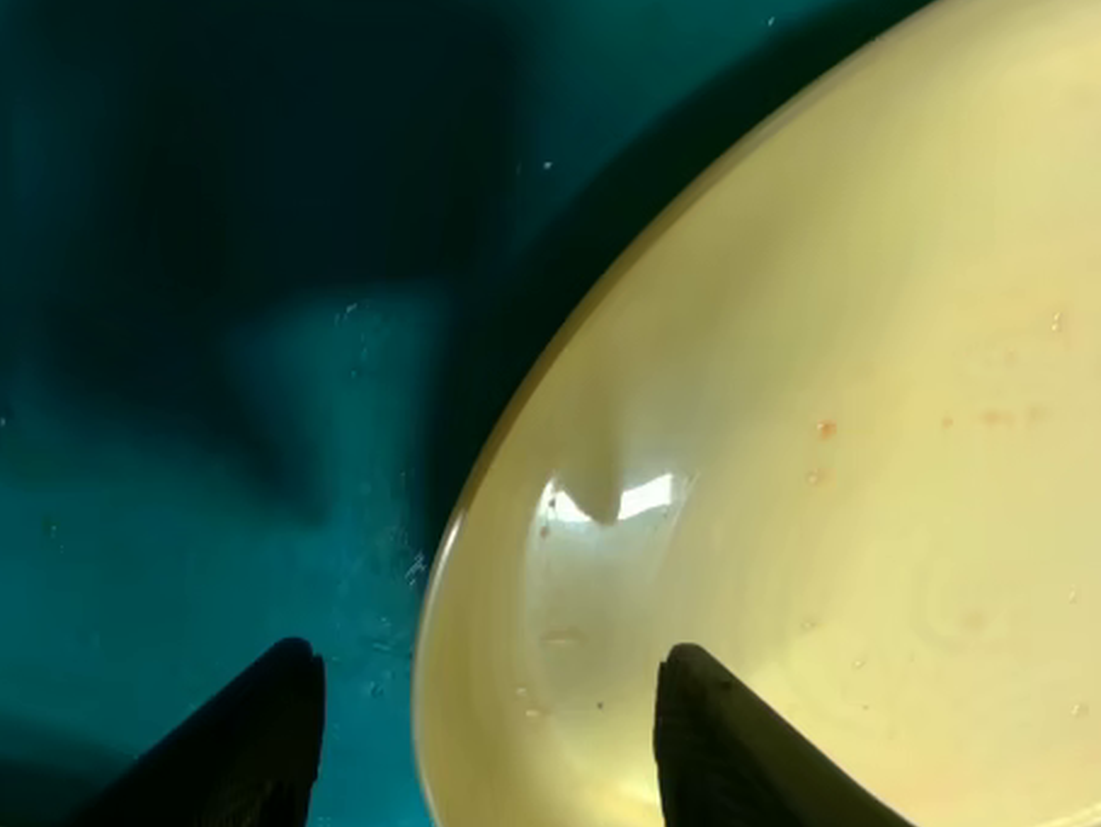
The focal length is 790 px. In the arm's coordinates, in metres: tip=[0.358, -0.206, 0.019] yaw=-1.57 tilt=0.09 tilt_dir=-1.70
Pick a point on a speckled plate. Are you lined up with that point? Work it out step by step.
Speckled plate: at (871, 462)
Spot straight below the gripper: (473, 568)
Gap right in the image ≈ 0.057 m
Gap up in the image ≈ 0.015 m
Image right, in the arm's axes = (cos(yaw), sin(yaw)) = (cos(-1.57), sin(-1.57)) = (0.001, -1.000)
Image up, in the arm's axes = (-sin(yaw), cos(yaw)) = (1.000, 0.001)
Move = gap right × image right + gap up × image up = 0.057 × (0.001, -1.000) + 0.015 × (1.000, 0.001) = (0.015, -0.057) m
New position = tip + move = (0.358, -0.206) + (0.015, -0.057) = (0.373, -0.263) m
Distance to move = √(0.015² + (-0.057)²) = 0.059 m
Lined up (within 0.02 m)? 0.059 ≥ 0.02, so no
